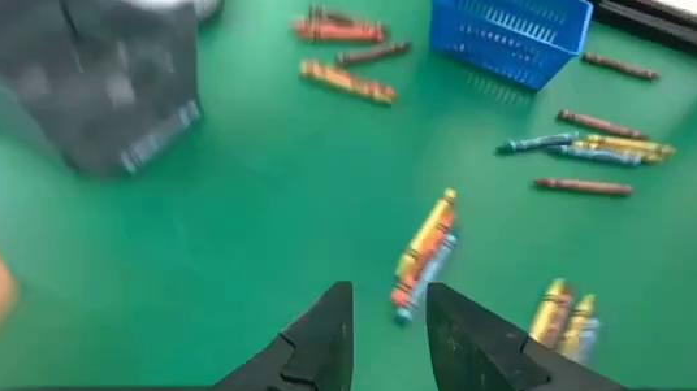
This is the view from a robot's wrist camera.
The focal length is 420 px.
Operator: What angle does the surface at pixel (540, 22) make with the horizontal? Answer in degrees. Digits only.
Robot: 74
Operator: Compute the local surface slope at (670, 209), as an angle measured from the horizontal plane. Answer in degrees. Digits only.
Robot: 0
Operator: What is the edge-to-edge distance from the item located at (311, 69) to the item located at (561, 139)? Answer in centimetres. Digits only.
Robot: 10.4
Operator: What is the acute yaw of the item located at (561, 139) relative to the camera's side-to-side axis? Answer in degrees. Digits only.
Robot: 15
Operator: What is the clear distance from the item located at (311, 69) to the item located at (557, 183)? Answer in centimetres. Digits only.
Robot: 14.6
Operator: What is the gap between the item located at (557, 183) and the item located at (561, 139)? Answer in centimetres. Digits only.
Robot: 3.5
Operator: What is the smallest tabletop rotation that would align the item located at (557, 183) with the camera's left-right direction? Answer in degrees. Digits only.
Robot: 1
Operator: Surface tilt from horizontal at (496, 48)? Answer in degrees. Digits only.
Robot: 82
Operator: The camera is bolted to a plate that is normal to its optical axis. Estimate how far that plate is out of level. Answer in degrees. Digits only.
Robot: 38
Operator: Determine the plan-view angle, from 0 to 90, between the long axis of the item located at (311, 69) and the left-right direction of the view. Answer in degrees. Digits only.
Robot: 23
